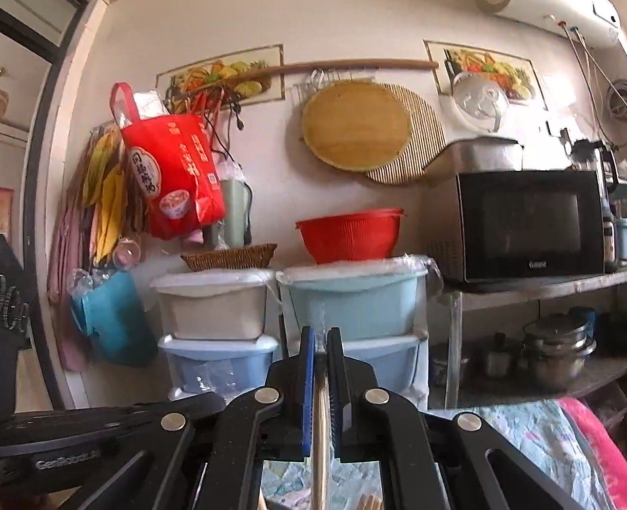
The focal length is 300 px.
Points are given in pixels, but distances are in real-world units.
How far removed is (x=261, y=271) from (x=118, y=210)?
72.8 centimetres

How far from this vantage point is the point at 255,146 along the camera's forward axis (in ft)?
3.335

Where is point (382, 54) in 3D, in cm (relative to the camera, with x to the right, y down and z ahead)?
(27.0, -80.3, 98.0)

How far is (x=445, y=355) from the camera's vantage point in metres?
0.872

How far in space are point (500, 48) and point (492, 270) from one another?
1.159 m

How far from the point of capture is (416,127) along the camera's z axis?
0.947 meters

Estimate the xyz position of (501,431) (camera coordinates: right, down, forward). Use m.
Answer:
(0.321, 0.299, 0.369)

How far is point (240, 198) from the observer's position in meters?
0.985

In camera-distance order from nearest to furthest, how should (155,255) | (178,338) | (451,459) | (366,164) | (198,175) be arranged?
(451,459) → (178,338) → (198,175) → (366,164) → (155,255)

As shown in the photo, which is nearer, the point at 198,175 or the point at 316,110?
the point at 198,175

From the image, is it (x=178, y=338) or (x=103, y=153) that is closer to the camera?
(x=178, y=338)

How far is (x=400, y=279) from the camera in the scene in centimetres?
62.4

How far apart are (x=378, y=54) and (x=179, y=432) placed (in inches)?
50.40

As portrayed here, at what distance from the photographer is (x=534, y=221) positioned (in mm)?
547

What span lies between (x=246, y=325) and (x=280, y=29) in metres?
1.174

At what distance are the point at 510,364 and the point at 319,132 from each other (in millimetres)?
1017

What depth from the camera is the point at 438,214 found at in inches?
31.21

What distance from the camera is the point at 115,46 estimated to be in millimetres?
1078

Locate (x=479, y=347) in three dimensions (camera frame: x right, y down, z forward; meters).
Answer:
(0.568, 0.313, 0.879)

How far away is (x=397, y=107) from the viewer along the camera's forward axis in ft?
3.106

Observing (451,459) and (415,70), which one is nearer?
(451,459)

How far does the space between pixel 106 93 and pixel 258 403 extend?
5.490 feet

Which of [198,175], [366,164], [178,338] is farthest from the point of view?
[366,164]
